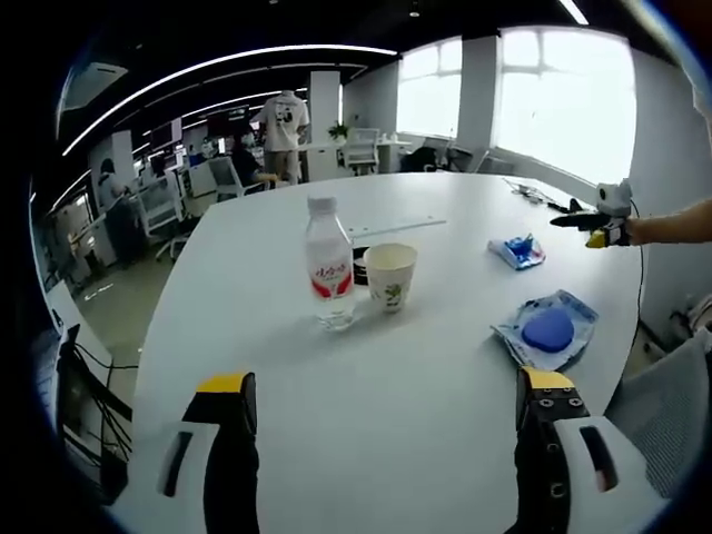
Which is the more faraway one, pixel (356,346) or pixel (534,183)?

pixel (534,183)

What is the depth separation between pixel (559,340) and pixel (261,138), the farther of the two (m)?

~1.78 meters

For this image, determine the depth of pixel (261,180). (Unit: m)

~1.81 meters

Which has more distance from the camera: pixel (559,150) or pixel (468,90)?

pixel (468,90)

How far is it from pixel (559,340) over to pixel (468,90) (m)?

~3.30 meters

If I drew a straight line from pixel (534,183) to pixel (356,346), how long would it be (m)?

~1.83 meters

